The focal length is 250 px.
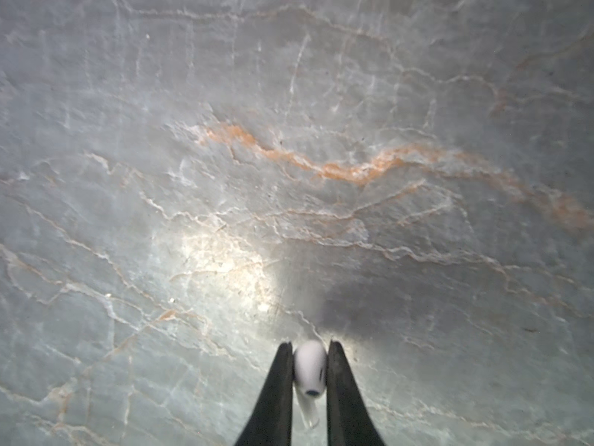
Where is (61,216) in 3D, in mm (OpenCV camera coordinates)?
(-116, -3, 127)

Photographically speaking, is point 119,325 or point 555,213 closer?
point 555,213

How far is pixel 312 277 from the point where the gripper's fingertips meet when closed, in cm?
3.1

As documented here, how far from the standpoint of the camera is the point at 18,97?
12.1 centimetres

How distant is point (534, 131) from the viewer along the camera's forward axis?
92 mm

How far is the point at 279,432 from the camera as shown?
0.211 feet

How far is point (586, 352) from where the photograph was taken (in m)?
0.100

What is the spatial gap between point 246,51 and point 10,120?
0.120 meters

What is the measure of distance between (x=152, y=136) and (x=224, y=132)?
1.34 inches

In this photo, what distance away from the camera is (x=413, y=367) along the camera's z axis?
0.368 ft

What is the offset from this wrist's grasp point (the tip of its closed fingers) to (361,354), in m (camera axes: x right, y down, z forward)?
(0.026, 0.008, 0.018)

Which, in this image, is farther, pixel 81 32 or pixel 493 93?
pixel 81 32

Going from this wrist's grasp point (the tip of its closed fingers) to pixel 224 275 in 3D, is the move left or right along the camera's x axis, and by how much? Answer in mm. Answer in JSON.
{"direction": "left", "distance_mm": 38}

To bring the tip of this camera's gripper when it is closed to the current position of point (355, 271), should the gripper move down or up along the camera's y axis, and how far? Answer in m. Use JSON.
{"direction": "up", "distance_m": 0.029}

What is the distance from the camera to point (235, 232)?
4.53 inches

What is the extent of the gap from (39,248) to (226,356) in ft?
0.354

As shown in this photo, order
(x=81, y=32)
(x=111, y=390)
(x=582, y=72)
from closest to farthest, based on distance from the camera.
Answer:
(x=582, y=72) < (x=81, y=32) < (x=111, y=390)

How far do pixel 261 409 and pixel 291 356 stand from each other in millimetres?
23

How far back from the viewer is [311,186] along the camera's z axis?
10.7 cm

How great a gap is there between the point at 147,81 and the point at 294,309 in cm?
11.5

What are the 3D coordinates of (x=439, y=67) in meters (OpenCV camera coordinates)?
(0.055, -0.056, 0.093)

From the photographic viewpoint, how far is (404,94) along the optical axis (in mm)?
97

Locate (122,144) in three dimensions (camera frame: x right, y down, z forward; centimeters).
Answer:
(-8.0, -3.4, 11.7)

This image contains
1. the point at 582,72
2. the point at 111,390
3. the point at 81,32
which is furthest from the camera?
the point at 111,390

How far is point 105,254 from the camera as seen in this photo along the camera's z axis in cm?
12.6

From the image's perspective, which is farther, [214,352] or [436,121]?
[214,352]
